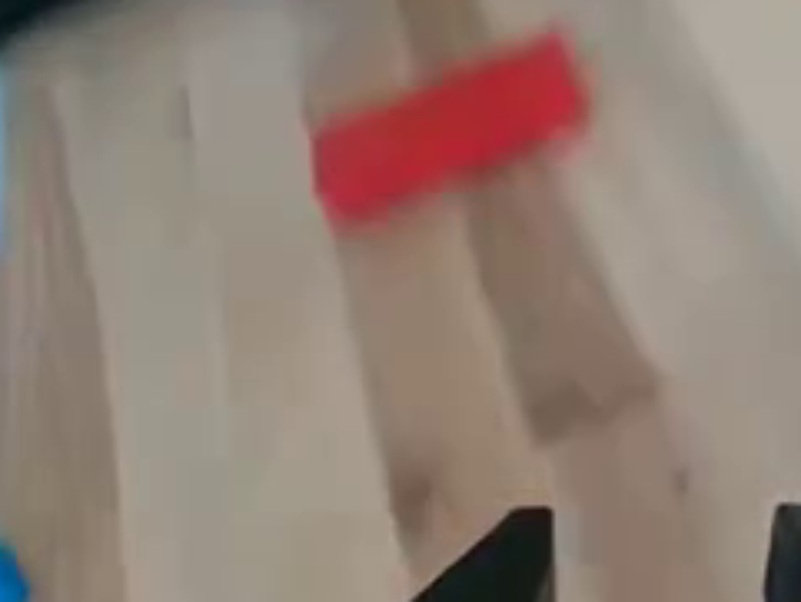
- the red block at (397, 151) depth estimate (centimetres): 35
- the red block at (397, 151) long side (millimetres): 91
